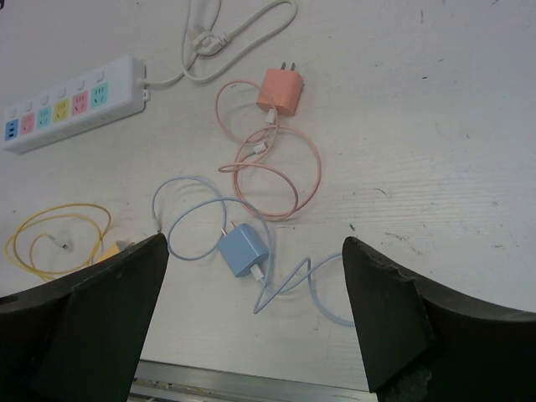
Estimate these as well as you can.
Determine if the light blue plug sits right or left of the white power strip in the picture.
right
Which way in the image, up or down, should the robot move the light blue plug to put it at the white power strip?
up
